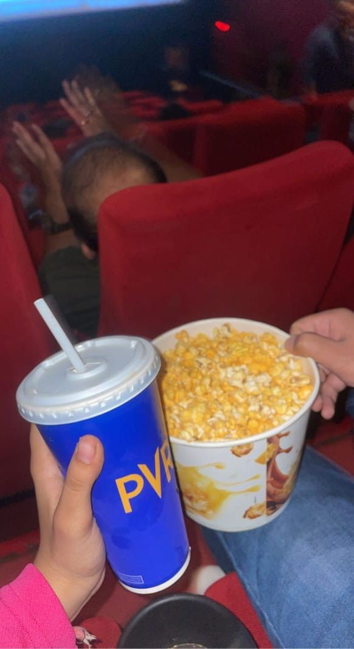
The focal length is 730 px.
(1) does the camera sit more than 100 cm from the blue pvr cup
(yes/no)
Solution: no
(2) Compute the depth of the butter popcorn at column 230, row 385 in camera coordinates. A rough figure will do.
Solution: 68 cm
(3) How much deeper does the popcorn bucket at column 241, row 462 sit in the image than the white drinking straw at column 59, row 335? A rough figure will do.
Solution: 12 cm
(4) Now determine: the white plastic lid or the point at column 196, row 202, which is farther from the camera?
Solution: the point at column 196, row 202
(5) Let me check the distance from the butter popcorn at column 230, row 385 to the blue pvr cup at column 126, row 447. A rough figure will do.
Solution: 19 cm
